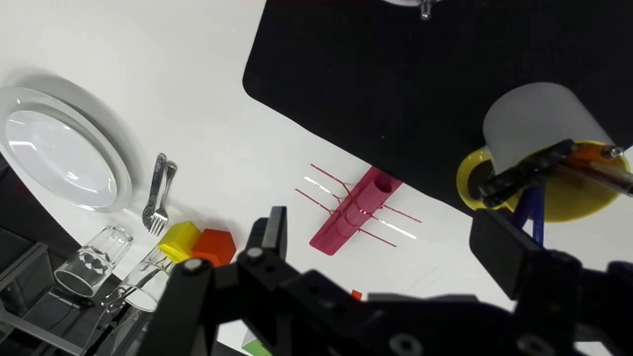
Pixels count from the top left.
Distance of the white mug at [536, 119] from the lens in m?
That's 0.268 meters.
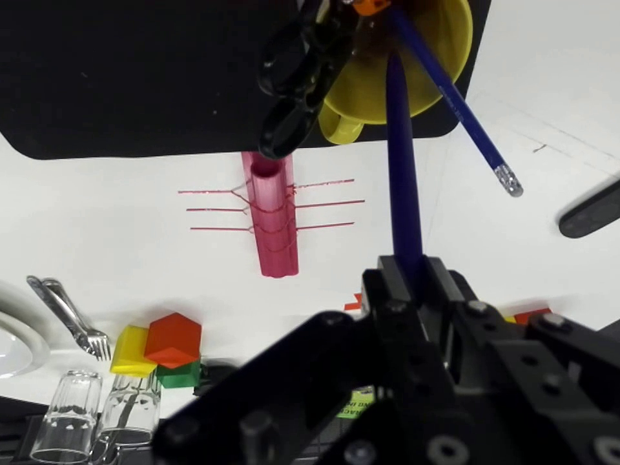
Distance of the pink roll at [272, 220] from the lens in m?
That's 0.416 meters.
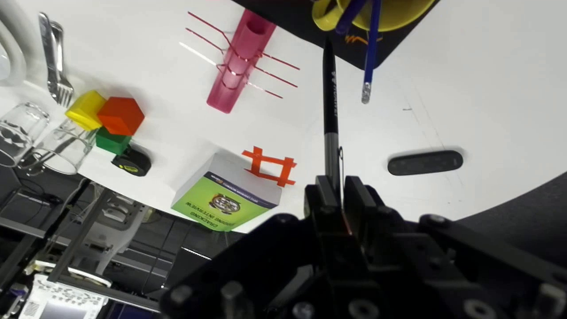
Distance of the yellow handle at [327, 19] from the lens in m?
That's 0.280 meters.
